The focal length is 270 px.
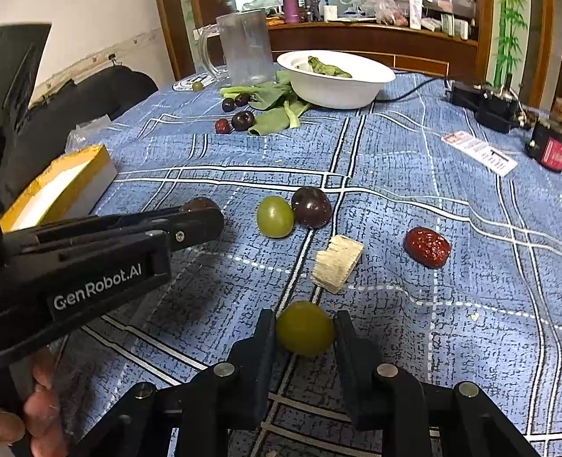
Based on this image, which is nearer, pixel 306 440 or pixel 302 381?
pixel 306 440

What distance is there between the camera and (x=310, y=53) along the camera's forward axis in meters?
0.34

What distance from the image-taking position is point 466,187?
7.34 inches

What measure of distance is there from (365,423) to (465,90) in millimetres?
432

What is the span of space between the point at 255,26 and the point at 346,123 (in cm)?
23.6

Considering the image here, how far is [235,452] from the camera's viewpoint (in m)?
0.09

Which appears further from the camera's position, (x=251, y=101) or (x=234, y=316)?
(x=251, y=101)

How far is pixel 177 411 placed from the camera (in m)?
0.06

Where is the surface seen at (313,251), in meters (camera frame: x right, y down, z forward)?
(0.020, 0.014, 0.166)

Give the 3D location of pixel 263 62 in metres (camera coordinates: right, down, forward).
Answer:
(-0.032, -0.270, 0.384)

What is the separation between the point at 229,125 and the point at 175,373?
0.28 meters

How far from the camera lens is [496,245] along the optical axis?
0.471 feet

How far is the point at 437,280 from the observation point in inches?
5.29

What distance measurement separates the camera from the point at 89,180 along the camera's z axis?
23.5 cm

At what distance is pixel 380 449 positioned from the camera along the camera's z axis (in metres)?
0.08

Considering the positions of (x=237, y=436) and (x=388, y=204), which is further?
(x=388, y=204)

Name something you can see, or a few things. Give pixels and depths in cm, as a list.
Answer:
- green grape (305, 332): 10.6 cm

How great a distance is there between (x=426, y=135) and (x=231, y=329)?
10.57 inches
